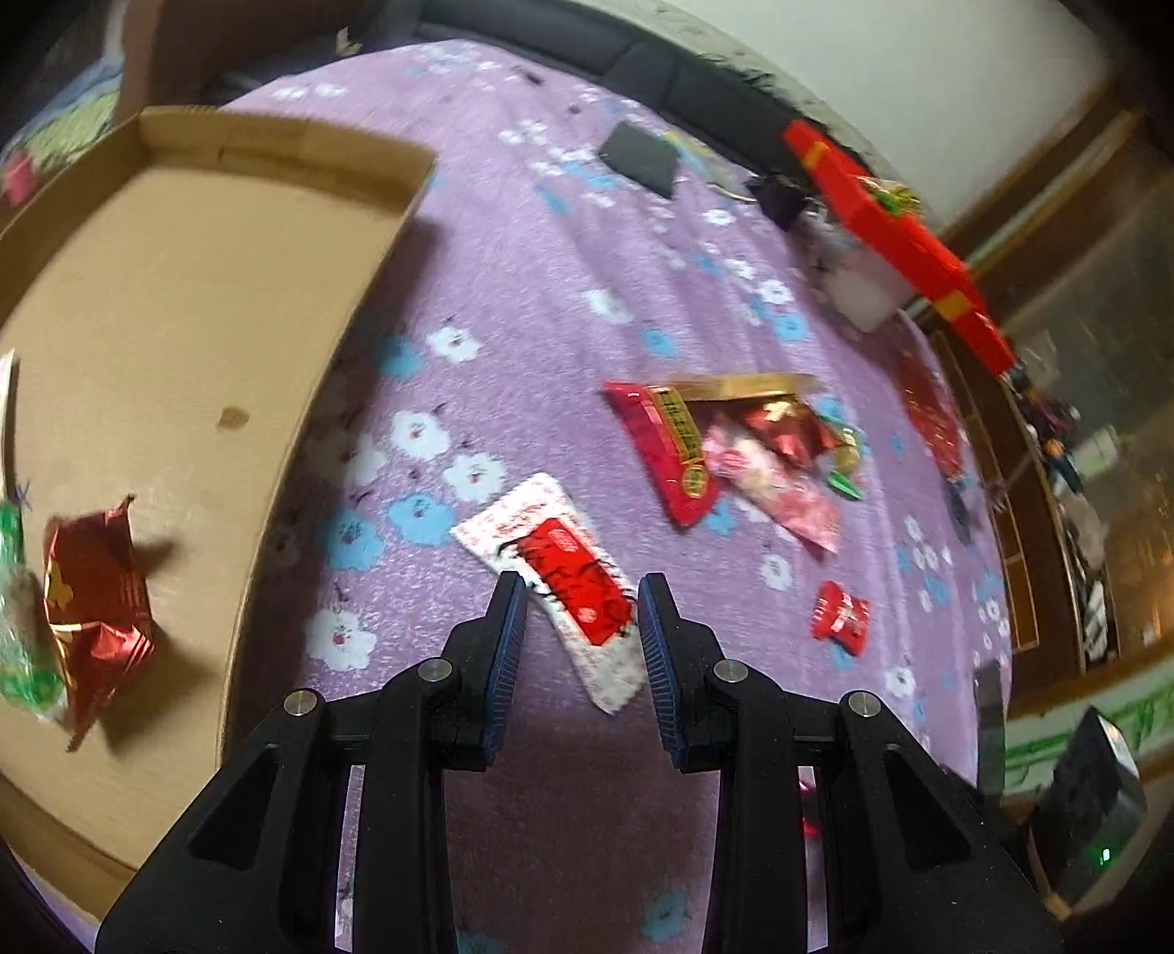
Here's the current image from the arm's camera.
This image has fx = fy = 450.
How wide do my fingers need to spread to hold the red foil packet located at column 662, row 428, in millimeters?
26 millimeters

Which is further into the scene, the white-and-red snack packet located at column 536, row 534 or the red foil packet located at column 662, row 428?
the red foil packet

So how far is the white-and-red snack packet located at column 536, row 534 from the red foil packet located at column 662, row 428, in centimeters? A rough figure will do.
7 centimeters

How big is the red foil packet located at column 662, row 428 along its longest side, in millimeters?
60 millimeters

